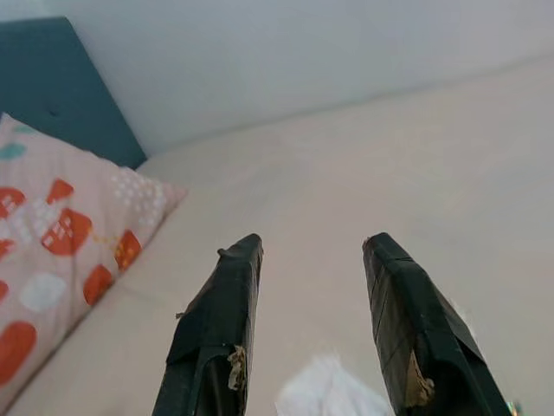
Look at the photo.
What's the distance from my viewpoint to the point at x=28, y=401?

44.9 centimetres.

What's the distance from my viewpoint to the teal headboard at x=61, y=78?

89.9 centimetres.

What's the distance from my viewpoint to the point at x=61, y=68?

90.6 centimetres.

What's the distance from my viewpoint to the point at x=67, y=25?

95.3 centimetres.

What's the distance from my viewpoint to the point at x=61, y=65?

90.6 centimetres.

